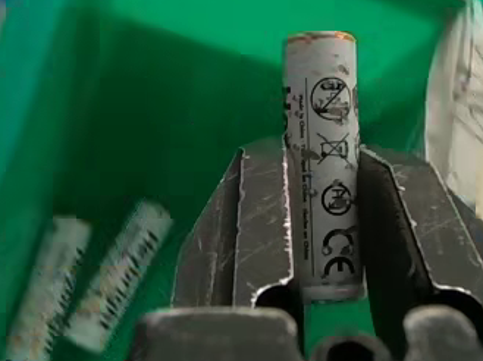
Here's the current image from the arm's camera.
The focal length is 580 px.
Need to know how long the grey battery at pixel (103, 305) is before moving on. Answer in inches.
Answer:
Approximately 2.0 in.
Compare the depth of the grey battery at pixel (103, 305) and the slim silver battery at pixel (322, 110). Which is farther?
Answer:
The grey battery is the farther one.
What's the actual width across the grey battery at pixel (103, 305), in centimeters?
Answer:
Just about 1.4 cm.
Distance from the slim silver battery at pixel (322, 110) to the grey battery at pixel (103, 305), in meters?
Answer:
Around 0.126 m.
